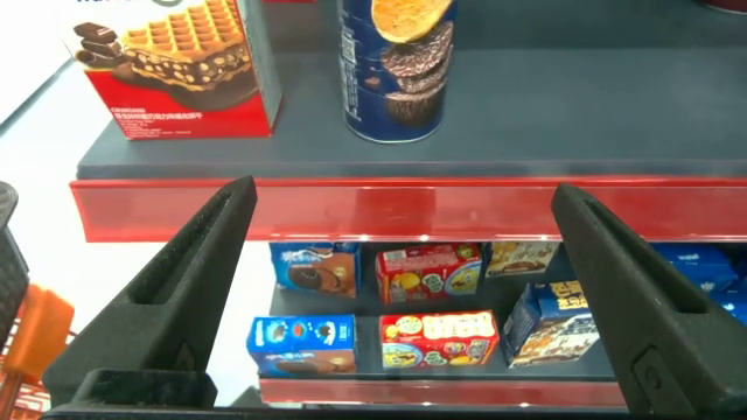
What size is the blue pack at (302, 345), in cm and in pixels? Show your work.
Real span ≈ 13.1 cm
Endpoints: (247, 347), (354, 344)
Span in the image = √((354 − 247)² + (347 − 344)²) = 107 px
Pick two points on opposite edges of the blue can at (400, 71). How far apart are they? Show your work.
Real span ≈ 5.9 cm
Endpoints: (341, 71), (447, 71)
Span in the image = 447 − 341 = 106 px
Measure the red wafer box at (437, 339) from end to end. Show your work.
Real span ≈ 14.3 cm
Endpoints: (382, 342), (498, 337)
Span in the image = √((498 − 382)² + (342 − 337)²) = 116 px
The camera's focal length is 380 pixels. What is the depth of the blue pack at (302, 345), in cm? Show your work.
Distance = focal length × real span / span in the image = 380 × 13.1 / 107 = 46.5 cm
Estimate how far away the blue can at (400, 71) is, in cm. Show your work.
Distance = focal length × real span / span in the image = 380 × 5.9 / 106 = 21.2 cm
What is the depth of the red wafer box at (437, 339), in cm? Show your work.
Distance = focal length × real span / span in the image = 380 × 14.3 / 116 = 46.8 cm
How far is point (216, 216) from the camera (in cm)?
10.5
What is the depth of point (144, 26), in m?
0.190
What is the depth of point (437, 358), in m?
0.496
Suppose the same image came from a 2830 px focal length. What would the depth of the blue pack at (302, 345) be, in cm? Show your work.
Distance = focal length × real span / span in the image = 2830 × 13.1 / 107 = 346.5 cm
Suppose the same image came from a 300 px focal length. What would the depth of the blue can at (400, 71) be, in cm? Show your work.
Distance = focal length × real span / span in the image = 300 × 5.9 / 106 = 16.7 cm
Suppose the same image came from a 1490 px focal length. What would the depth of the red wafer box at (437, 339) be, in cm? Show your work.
Distance = focal length × real span / span in the image = 1490 × 14.3 / 116 = 183.7 cm
